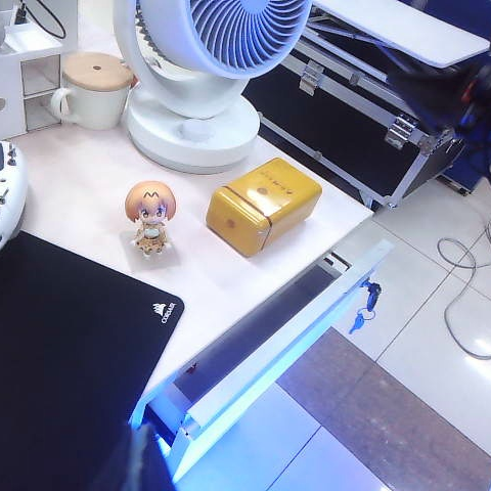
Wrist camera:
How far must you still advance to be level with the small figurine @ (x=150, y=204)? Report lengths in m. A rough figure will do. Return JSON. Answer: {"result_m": 0.38}
